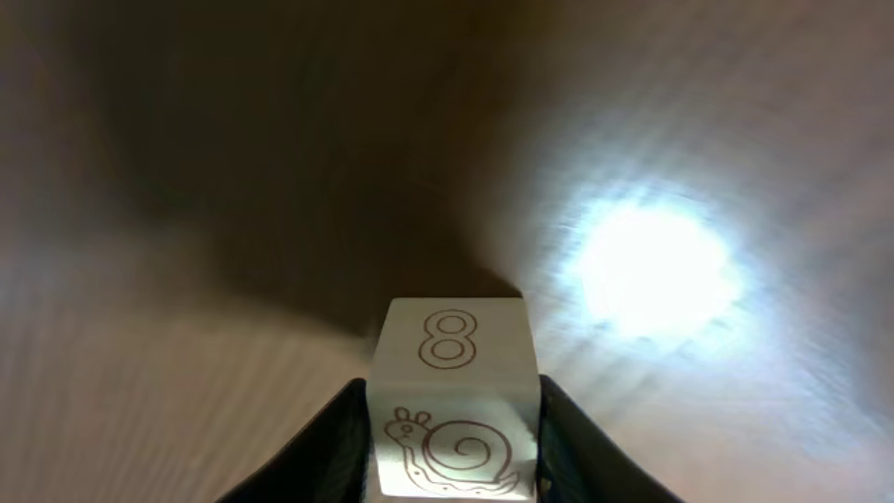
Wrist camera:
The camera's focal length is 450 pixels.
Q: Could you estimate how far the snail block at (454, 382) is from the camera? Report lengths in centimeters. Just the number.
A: 7.8
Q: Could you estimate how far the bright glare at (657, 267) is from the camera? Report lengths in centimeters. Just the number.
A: 9.7
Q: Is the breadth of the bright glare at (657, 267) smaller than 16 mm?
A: no
